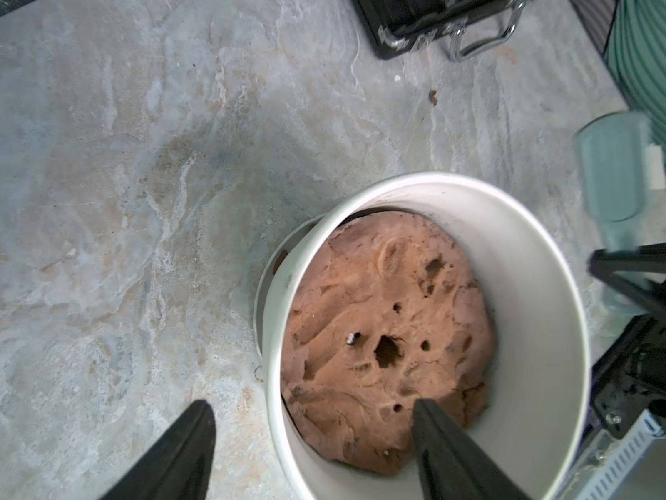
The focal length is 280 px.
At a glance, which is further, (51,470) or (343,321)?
(51,470)

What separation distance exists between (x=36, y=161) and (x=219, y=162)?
16.8 cm

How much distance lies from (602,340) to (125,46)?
0.670 m

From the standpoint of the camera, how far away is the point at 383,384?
202 mm

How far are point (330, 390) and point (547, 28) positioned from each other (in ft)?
1.752

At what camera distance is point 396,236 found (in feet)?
0.683

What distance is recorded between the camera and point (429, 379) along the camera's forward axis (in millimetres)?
211

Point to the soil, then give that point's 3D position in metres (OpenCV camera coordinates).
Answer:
[386, 329], at (0.038, 0.055, 0.207)

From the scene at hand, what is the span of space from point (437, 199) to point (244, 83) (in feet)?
0.796

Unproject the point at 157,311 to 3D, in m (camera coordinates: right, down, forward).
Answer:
(-0.176, 0.057, 0.267)

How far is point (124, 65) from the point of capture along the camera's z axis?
0.274 meters

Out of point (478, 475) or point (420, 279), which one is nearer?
point (478, 475)

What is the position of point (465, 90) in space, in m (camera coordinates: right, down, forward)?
(0.168, -0.192, 0.374)

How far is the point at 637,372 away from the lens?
40.5 centimetres

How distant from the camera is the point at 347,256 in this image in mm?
198

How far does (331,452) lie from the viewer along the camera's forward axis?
7.45 inches

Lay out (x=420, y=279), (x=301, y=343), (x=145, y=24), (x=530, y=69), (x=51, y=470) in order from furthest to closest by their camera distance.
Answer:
(x=530, y=69)
(x=145, y=24)
(x=51, y=470)
(x=420, y=279)
(x=301, y=343)

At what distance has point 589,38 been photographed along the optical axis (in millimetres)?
437
